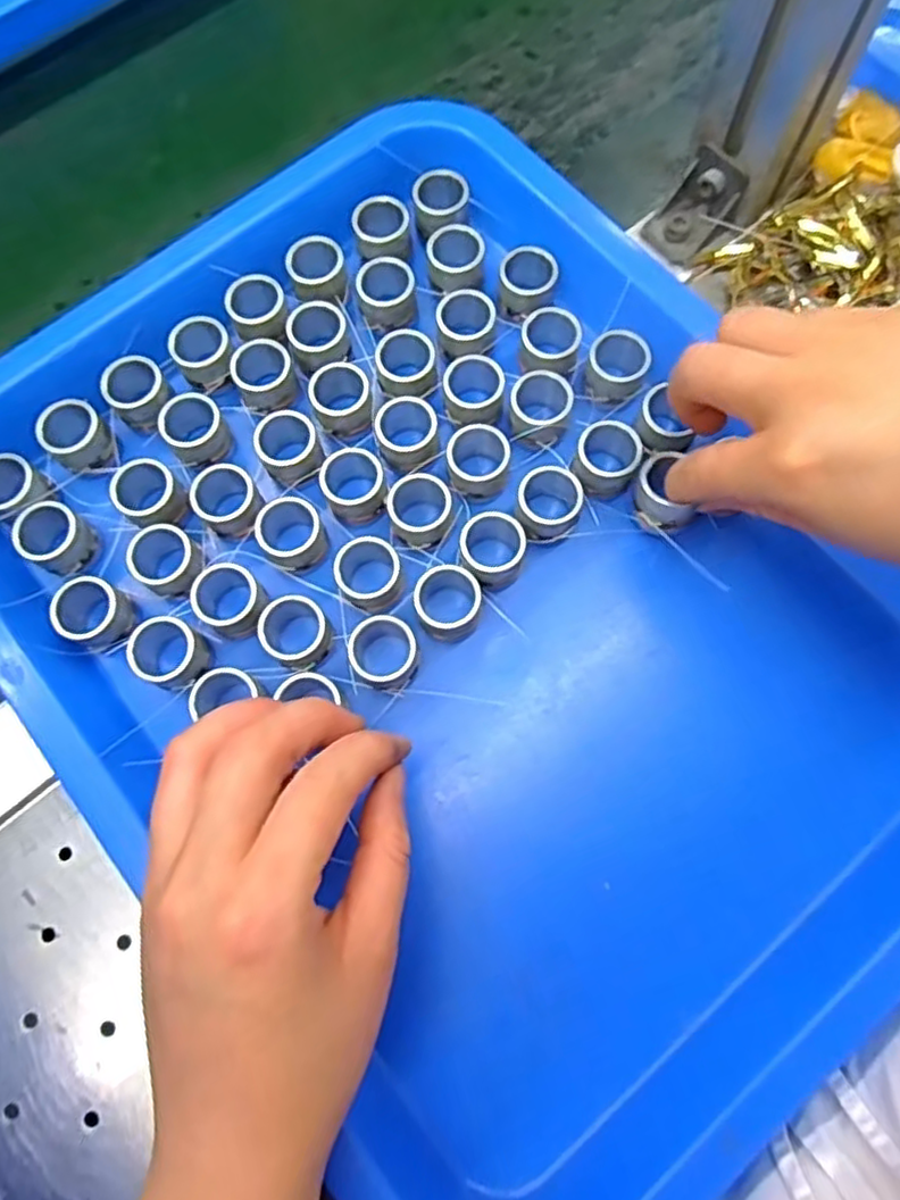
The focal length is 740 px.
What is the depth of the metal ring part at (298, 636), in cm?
28.0
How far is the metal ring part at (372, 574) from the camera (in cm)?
28.5
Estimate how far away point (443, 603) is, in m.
0.27
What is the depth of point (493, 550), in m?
0.28
